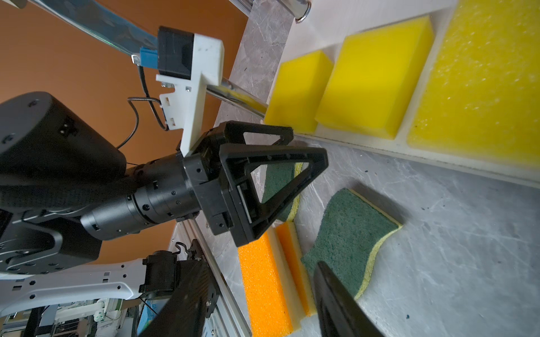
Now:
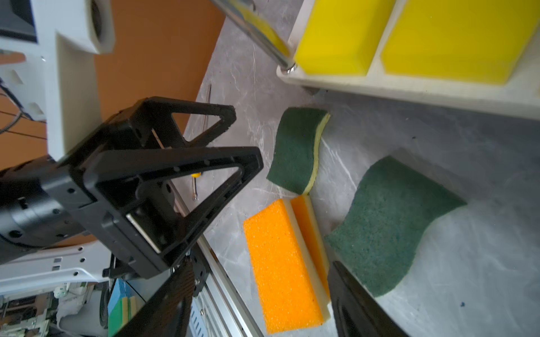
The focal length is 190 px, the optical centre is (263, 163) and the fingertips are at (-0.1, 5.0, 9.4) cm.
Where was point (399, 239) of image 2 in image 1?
[352, 259]
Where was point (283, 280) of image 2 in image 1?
[264, 295]
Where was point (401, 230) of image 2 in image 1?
[353, 251]
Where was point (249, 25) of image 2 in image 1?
[231, 98]
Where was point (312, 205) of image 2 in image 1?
[296, 231]
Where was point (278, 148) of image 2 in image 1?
[267, 182]
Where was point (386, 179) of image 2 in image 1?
[342, 207]
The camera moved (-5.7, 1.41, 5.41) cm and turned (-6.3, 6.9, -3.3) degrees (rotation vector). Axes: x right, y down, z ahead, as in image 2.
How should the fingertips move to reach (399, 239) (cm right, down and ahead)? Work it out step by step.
In image 1: (352, 259)
Lens distortion: small
With the camera's turn undone = (352, 259) rotated by (6.3, -6.9, 3.3) degrees = (318, 234)
Disparity in x = 318 - 399 = -81 px
Pixels from centre = 318 - 263 = 55 px
Depth = (focal length * move right - pixels from centre * move ahead) / disparity = (190 * (-5.7) - 55 * 5.41) / (-81) = (-1083 - 297.55) / (-81) = -1380.55 / (-81) = 17.0 cm
Right of the camera ~ 12.2 cm
Down from the camera ~ 6.5 cm
From the fingertips = (right, down, depth) - fingertips = (12.2, 6.5, 17.0) - (-0.1, 5.0, 9.4) = (12.3, 1.5, 7.6) cm
Would the fingertips close on that exact spot? no
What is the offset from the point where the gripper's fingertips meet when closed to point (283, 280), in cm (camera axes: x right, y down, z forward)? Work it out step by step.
In image 1: (264, 295)
Lens distortion: small
With the camera's turn undone = (264, 295) rotated by (6.3, -6.9, 3.3) degrees = (235, 266)
Disparity in x = 235 - 283 = -48 px
Pixels from centre = 235 - 263 = -28 px
Depth = (focal length * move right - pixels from centre * move ahead) / disparity = (190 * (-5.7) - (-28) * 5.41) / (-48) = (-1083 - (-151.48)) / (-48) = -931.52 / (-48) = 19.4 cm
Right of the camera ~ 2.0 cm
Down from the camera ~ 11.2 cm
From the fingertips = (right, down, depth) - fingertips = (2.0, 11.2, 19.4) - (-0.1, 5.0, 9.4) = (2.1, 6.2, 10.0) cm
Would the fingertips close on that exact spot? no
